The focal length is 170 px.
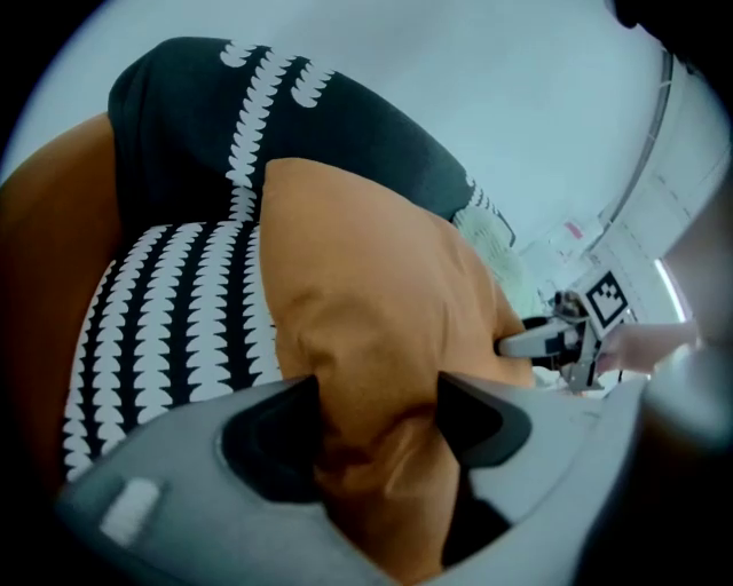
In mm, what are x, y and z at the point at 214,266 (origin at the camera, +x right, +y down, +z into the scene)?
(-279, -49, 242)

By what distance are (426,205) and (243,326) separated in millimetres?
534

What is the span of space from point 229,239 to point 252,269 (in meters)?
0.097

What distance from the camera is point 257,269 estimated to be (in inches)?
11.19

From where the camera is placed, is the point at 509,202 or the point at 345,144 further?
the point at 509,202

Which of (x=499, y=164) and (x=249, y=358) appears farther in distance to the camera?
(x=499, y=164)

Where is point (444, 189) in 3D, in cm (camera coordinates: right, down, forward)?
(22.4, -32.3, 46.4)

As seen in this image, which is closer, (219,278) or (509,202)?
(219,278)

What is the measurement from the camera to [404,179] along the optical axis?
38.9cm

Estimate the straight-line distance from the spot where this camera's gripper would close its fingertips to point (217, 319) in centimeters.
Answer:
25.8

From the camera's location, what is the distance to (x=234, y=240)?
0.289 m

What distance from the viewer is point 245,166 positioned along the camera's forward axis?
0.234 metres

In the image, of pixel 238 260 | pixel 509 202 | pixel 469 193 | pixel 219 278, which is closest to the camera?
pixel 219 278

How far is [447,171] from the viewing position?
43.0 centimetres

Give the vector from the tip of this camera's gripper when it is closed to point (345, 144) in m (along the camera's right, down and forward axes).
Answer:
(-0.063, -0.355, 0.173)

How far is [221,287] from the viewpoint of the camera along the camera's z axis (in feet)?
0.760

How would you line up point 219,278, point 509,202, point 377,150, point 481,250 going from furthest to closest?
point 509,202 → point 481,250 → point 377,150 → point 219,278

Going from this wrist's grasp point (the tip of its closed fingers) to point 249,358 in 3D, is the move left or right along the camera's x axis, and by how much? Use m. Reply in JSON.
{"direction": "left", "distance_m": 0.184}

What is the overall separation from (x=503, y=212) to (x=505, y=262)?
602 millimetres

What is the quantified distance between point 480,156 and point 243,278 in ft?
2.616

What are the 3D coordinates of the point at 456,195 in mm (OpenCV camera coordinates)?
(278, -328, 496)

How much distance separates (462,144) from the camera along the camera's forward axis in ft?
1.371

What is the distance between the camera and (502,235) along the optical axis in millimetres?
503

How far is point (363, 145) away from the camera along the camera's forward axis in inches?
11.81

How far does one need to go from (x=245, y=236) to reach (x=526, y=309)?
739 mm

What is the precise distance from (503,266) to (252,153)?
0.654m
